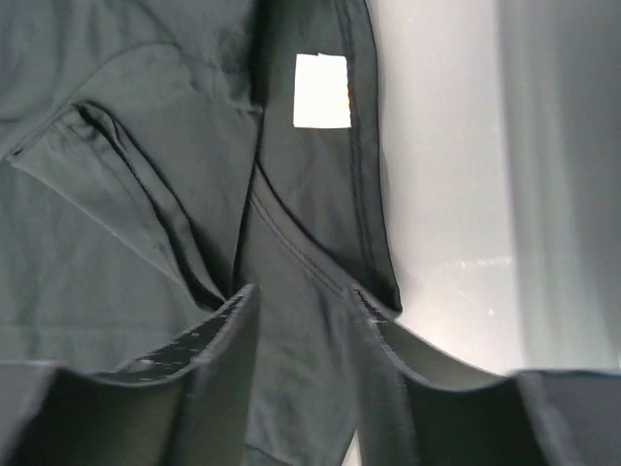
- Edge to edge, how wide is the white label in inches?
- about 1.0 inches
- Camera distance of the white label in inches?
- about 6.8 inches
